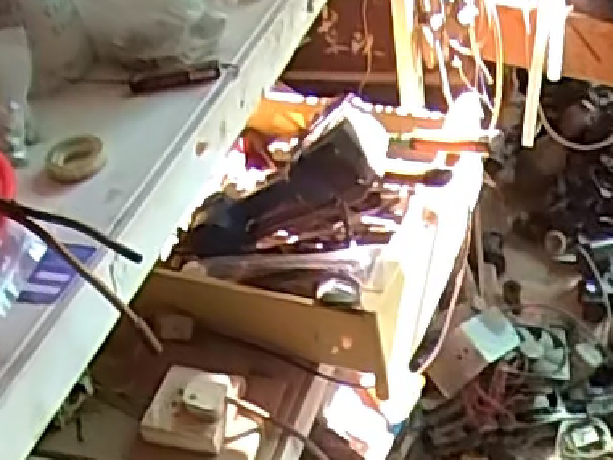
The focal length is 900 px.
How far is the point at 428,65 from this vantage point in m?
1.33

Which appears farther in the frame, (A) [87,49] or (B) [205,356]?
(B) [205,356]

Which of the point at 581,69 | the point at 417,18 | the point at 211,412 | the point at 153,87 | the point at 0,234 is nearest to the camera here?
the point at 0,234

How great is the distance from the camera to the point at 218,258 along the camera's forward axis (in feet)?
3.48

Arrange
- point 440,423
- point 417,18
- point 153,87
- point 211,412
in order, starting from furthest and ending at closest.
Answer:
point 440,423
point 417,18
point 211,412
point 153,87

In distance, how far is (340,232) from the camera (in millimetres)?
1138

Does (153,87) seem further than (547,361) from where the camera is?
No

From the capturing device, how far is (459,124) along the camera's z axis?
3.716 ft

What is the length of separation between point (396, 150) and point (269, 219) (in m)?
0.19

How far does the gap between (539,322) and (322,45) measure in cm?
69.7

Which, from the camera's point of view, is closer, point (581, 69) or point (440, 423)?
point (581, 69)

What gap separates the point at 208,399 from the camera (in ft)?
3.17

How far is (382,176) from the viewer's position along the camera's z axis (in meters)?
1.02

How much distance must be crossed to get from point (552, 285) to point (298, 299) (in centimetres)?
99.7

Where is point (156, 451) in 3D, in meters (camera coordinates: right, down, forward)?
(-0.156, 0.230, 0.966)

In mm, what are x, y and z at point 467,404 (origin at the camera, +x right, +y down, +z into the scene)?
(266, 288, 1501)

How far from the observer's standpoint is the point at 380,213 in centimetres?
113.8

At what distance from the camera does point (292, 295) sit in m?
0.98

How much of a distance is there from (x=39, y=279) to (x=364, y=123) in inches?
21.30

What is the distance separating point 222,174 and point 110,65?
1.500 ft

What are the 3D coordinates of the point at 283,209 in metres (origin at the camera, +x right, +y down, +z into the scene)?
(-0.028, -0.025, 1.134)

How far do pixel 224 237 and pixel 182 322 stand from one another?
11.1 cm

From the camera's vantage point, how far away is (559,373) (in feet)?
4.97
